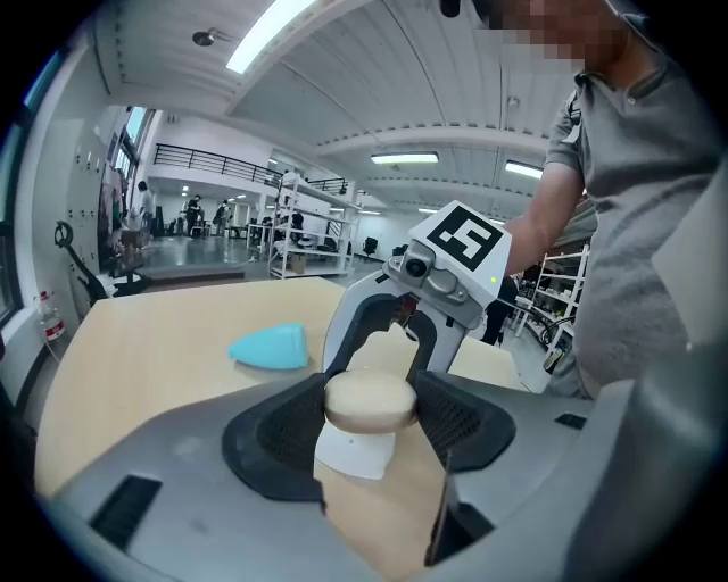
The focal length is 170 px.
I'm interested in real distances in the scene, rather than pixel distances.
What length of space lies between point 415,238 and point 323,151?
4.018 m

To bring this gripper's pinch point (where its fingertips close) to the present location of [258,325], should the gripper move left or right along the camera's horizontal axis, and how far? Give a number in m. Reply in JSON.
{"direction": "left", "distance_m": 0.291}

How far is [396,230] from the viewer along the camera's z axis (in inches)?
223.28

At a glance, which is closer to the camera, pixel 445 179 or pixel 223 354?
pixel 223 354

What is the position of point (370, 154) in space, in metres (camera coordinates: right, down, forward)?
(0.043, -2.768, 2.953)

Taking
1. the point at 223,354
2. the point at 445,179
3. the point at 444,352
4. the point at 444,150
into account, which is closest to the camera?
the point at 444,352

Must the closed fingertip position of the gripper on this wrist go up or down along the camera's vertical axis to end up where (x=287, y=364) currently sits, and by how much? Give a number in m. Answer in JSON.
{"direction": "down", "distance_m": 0.072}

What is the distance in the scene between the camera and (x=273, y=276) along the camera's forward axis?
3.283 meters

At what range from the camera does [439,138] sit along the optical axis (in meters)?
1.832

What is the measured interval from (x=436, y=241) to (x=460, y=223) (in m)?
0.033

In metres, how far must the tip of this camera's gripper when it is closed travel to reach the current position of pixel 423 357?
0.044

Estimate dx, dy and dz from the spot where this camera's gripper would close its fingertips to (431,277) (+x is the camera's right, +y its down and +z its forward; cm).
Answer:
(4.6, -6.4, 3.1)

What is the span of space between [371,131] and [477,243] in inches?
129.98

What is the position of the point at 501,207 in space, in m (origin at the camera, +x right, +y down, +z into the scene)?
(3.586, -2.245, 3.705)

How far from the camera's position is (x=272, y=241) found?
3.130 m

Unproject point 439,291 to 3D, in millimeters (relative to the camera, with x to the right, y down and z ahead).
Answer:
(59, 1, 137)

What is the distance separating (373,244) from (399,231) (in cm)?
101.4

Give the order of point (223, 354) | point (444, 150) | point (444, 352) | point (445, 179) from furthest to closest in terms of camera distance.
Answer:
point (445, 179), point (444, 150), point (223, 354), point (444, 352)

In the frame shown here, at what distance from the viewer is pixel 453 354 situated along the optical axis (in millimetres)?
127

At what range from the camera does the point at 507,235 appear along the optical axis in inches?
4.94

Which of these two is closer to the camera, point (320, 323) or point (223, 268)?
point (320, 323)

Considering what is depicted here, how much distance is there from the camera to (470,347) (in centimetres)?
50.1

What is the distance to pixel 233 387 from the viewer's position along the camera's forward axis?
0.214 m

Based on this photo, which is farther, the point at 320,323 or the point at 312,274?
the point at 312,274

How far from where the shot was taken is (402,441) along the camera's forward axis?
198 millimetres

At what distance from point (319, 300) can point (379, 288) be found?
0.538 metres

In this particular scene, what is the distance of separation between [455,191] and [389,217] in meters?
2.423
